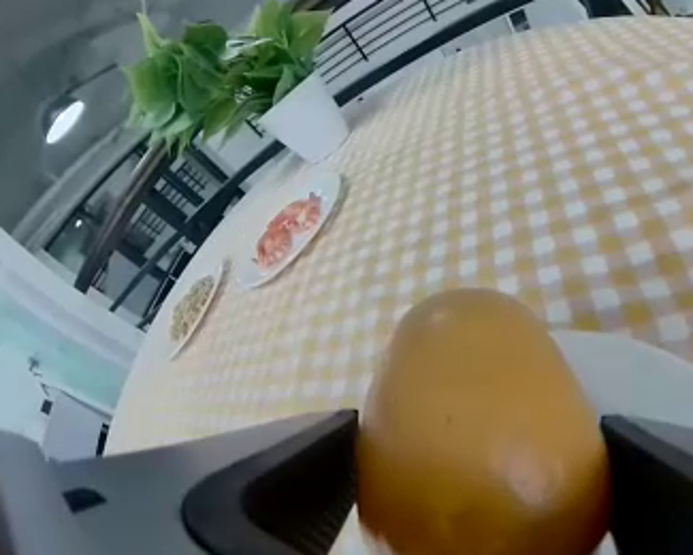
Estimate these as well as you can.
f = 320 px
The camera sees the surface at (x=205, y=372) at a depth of 325 mm.
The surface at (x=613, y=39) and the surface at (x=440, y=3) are 6616 mm apart.
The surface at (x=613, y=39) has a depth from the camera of 180 mm.
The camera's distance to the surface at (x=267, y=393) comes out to 234 mm.
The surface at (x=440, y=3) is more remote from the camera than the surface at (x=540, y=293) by 4452 mm.
